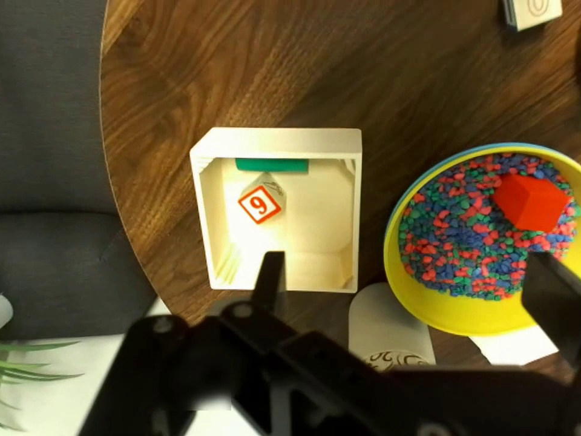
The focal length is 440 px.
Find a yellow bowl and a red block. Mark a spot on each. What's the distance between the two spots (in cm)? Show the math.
Yellow bowl: at (471, 317), depth: about 40.1 cm
Red block: at (531, 200), depth: about 30.7 cm
Difference in the image plane: about 10.1 cm
Depth difference = 40.1 - 30.7 = 9.4 cm
Straight-line distance = sqrt(difference in the image plane^2 + depth difference^2) = sqrt(10.1^2 + 9.4^2) = 13.8 cm
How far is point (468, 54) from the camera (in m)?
0.353
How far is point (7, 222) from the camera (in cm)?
116.1
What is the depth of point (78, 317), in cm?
116.6
